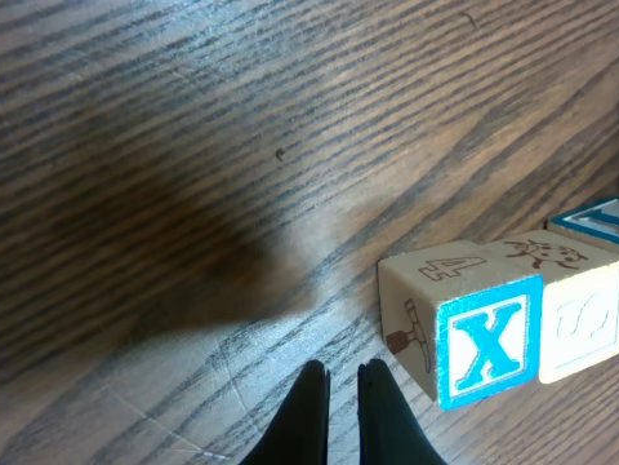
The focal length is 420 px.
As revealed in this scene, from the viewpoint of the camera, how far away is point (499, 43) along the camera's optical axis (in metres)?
0.11

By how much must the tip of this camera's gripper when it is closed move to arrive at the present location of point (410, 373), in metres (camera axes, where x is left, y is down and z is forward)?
(-0.021, 0.003, 0.013)

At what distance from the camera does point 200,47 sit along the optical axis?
0.299 ft

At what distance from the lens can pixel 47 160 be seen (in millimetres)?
89

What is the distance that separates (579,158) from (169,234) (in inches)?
4.88

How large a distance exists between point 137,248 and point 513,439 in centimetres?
15.1

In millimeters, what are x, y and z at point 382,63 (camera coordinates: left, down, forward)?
(-18, -42, 102)

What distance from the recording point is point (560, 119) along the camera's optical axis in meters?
0.12

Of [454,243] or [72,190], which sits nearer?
[72,190]

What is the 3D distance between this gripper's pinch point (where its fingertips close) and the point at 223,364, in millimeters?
33

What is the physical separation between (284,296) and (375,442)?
55mm

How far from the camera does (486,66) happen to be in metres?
0.11

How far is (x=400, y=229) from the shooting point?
0.12 metres

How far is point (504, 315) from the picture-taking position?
0.312ft

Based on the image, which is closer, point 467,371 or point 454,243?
point 467,371

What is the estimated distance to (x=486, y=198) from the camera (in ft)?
0.40

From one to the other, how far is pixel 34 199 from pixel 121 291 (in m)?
0.03

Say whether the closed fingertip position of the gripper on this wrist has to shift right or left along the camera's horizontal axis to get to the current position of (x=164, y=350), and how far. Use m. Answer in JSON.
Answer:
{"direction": "left", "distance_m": 0.042}

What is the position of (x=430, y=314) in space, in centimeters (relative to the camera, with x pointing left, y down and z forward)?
(-2.7, 1.8, 9.2)

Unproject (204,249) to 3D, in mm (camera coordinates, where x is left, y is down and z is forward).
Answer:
(25, 4, 103)

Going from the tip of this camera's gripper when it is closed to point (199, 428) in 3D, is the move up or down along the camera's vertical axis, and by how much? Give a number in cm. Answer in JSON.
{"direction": "down", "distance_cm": 1.9}

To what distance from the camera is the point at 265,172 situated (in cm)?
10.2

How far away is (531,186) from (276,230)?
0.263 feet
